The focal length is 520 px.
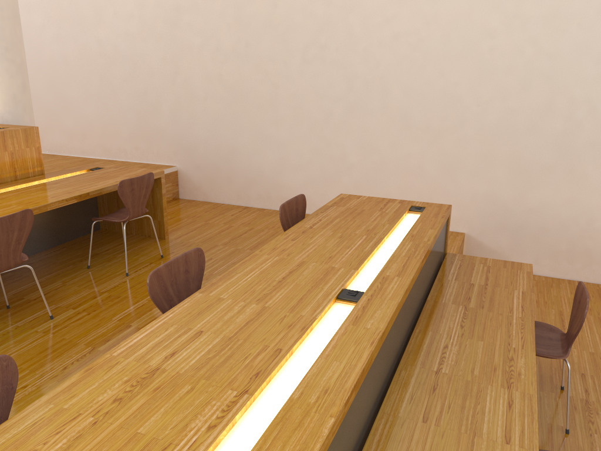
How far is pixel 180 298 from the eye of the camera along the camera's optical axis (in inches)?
86.0

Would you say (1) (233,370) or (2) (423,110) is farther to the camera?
(2) (423,110)

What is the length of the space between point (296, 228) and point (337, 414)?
161 cm

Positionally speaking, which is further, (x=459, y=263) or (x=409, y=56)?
(x=409, y=56)

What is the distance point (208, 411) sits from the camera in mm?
1347

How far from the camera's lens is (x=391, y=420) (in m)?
1.80

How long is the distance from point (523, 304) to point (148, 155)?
4544 mm

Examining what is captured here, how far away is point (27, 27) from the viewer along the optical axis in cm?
615

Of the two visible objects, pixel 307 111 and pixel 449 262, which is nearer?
pixel 449 262

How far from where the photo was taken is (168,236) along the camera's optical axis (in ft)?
15.0

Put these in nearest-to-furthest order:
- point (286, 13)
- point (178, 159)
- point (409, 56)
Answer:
point (409, 56) → point (286, 13) → point (178, 159)

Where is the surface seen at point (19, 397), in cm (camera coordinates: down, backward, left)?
(79, -238, 128)

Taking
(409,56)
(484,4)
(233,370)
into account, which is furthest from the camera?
(409,56)

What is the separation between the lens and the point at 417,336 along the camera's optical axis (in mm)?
2365

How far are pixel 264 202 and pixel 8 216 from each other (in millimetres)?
3040

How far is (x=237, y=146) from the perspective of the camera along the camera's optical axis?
5495mm

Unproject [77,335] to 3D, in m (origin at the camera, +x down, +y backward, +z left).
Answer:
(0.62, -2.93, 1.26)

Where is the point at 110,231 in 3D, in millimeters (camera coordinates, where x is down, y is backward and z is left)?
(56, -4749, 1732)

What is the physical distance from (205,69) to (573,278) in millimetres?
4049

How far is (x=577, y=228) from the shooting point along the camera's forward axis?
4.44 meters

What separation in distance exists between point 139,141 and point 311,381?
16.6 feet

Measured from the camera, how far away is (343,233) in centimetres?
279

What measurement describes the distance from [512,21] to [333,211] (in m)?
2.39
